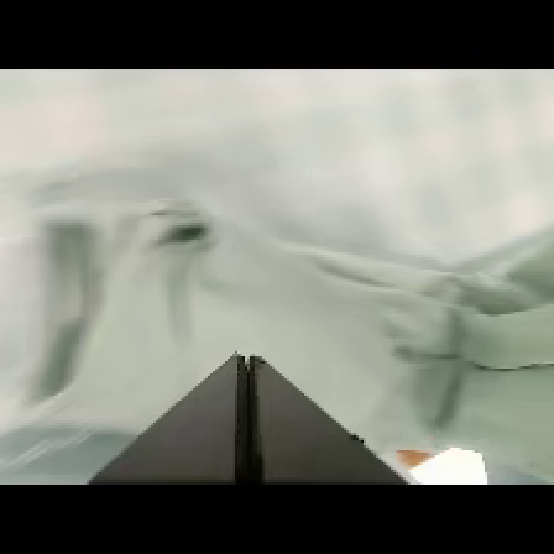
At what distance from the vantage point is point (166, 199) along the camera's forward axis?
417 millimetres

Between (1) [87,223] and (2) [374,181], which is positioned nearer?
(1) [87,223]

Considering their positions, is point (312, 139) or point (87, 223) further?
point (312, 139)

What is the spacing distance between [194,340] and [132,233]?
3.40 inches

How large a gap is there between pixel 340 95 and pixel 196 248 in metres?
0.18

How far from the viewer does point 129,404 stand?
402mm

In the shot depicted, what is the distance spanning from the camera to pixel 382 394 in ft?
1.61

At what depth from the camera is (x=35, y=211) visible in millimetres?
378

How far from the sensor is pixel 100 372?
1.294ft

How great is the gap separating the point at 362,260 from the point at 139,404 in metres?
0.21

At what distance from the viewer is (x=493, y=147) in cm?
55.7

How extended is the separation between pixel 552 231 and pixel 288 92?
312mm

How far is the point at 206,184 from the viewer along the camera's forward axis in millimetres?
430

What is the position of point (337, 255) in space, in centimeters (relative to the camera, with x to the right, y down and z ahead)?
(6.4, -2.5, 47.8)

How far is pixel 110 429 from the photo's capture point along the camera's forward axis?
1.300 ft

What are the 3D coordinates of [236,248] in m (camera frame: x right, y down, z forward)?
(-0.016, -0.028, 0.439)

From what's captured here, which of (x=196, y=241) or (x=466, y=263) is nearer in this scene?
(x=196, y=241)

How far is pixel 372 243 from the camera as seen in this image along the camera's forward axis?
1.618ft

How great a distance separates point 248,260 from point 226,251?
19mm

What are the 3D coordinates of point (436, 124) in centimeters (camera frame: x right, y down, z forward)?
(15.8, -14.4, 52.7)

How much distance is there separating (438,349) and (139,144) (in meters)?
0.31
